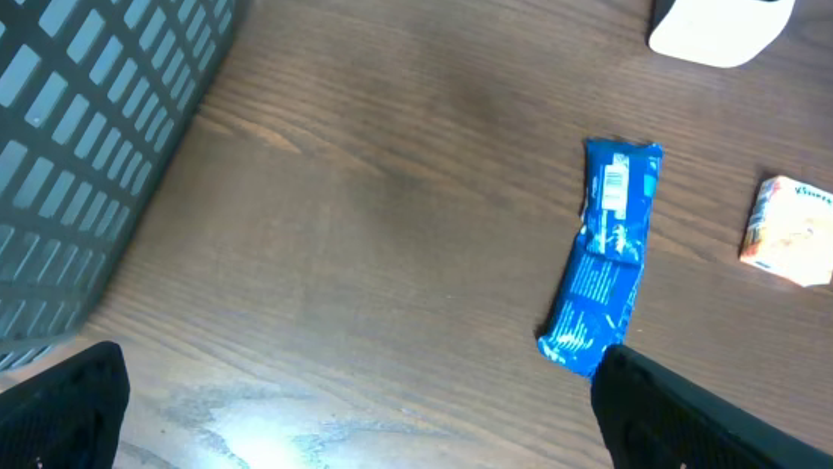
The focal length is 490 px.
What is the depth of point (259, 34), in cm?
45.2
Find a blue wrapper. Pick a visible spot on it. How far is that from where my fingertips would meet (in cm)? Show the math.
Where the fingertips would meet: pixel (352, 371), depth ≈ 9.5 cm
Blue wrapper: pixel (606, 259), depth ≈ 37.6 cm
Ahead = object depth − fingertip depth = 37.6 − 9.5 = 28.1 cm
Right of the fingertips ≈ 19.3 cm
Down from the fingertips ≈ 1.4 cm
Total distance = √(ahead² + right² + down²) = √(28.1² + 19.3² + 1.4²) = 34.1 cm
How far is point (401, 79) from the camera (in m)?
0.441
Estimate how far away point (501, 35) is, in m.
0.453
